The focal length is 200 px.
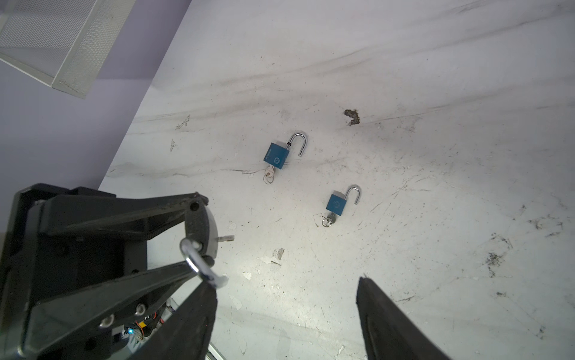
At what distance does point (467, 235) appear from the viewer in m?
0.259

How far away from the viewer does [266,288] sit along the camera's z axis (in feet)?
1.093

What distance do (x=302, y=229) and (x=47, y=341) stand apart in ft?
0.907

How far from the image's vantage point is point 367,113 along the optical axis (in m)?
0.331

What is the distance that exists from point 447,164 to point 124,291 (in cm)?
36.3

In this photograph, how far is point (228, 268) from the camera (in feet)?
1.187

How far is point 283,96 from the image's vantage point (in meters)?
0.391

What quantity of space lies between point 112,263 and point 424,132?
38.1 cm

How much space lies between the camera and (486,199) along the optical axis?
0.850ft

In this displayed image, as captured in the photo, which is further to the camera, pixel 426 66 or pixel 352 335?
pixel 426 66

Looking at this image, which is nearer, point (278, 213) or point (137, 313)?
point (137, 313)

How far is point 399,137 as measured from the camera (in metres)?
0.308

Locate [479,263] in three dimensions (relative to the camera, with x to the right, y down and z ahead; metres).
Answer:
(0.243, 0.104, 0.250)

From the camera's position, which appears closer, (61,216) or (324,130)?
(61,216)

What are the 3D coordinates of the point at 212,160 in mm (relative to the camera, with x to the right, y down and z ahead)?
(-149, -26, 420)

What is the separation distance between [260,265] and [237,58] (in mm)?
407

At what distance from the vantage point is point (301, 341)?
0.301 meters
